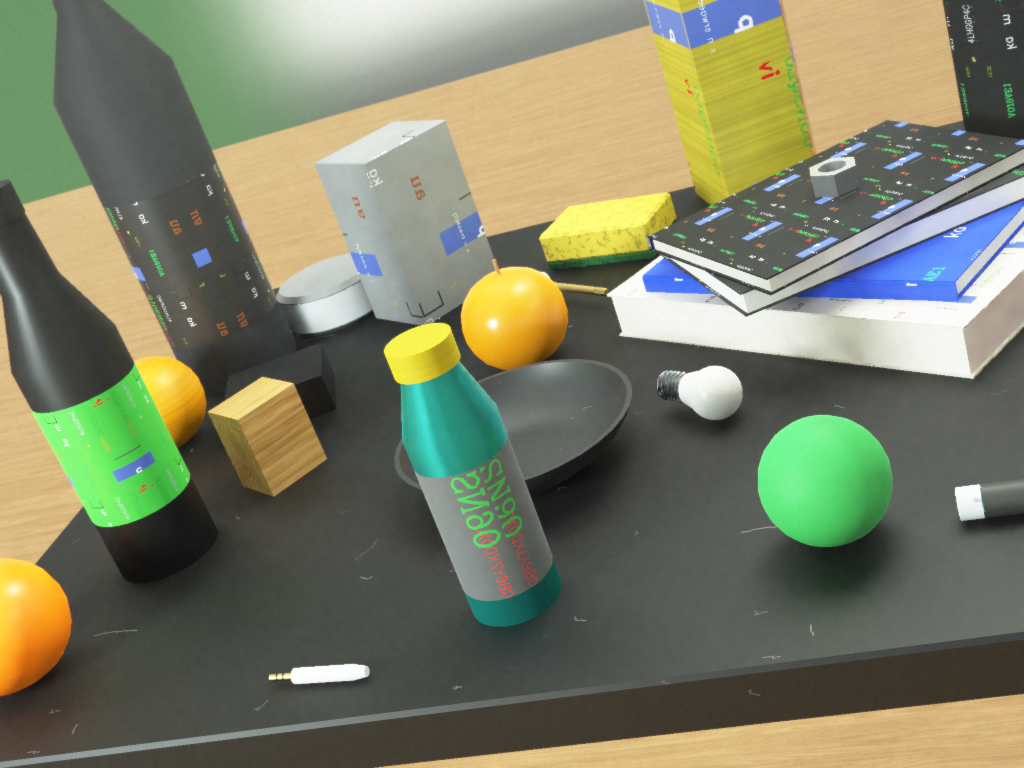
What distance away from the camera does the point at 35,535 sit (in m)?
2.575

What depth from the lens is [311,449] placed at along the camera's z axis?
788mm

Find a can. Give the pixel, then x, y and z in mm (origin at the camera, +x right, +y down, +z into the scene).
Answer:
(324, 297), at (-144, -66, 978)

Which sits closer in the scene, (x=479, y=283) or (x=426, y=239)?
(x=479, y=283)

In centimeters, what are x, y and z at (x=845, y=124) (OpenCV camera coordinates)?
(84.1, -65.5, 322.0)

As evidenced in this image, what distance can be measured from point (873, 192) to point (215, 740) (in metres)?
0.456

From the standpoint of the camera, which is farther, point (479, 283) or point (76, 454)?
point (479, 283)

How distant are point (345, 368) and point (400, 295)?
2.78 inches

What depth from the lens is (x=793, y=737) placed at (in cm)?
143.1

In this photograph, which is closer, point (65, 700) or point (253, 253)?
point (65, 700)

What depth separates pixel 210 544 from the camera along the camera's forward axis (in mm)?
741

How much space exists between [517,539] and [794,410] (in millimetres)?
187

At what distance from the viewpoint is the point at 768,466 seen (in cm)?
54.2

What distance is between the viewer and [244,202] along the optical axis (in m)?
4.545

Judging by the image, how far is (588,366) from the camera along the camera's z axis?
73.3cm

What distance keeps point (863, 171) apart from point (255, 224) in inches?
143.48

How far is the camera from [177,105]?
0.890 meters

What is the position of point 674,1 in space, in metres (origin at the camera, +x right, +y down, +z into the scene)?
(0.110, -0.259, 0.863)

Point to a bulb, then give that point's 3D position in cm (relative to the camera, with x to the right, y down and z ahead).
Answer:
(703, 391), at (10.0, 0.4, 66.9)
